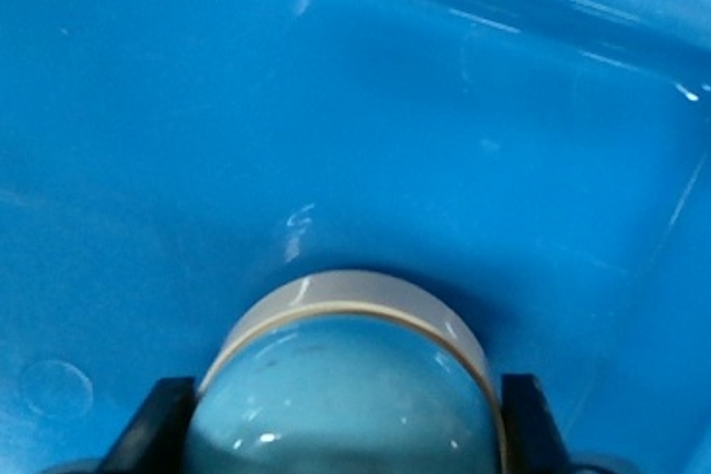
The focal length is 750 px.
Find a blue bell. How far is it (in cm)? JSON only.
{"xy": [347, 442], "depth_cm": 12.0}
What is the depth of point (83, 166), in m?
0.149
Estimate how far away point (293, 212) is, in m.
0.152
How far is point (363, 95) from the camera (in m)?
0.143
